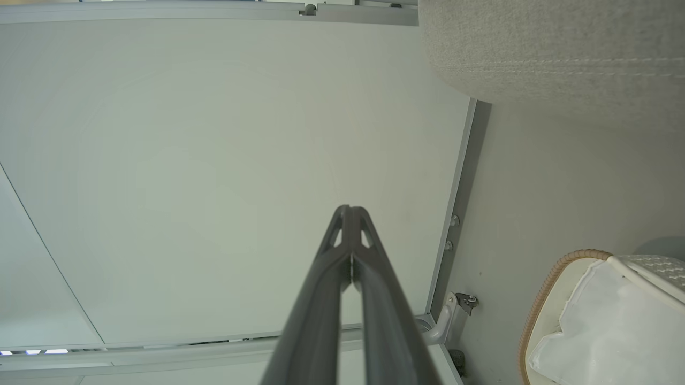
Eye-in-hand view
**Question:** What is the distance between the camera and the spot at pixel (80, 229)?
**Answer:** 70.2 cm

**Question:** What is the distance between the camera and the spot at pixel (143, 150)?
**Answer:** 62.9 cm

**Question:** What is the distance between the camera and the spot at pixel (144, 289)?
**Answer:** 83.2 cm

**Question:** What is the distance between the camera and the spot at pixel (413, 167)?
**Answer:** 74.0 cm

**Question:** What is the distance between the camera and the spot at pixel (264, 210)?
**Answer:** 75.1 cm

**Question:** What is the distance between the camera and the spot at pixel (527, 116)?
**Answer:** 59.1 cm

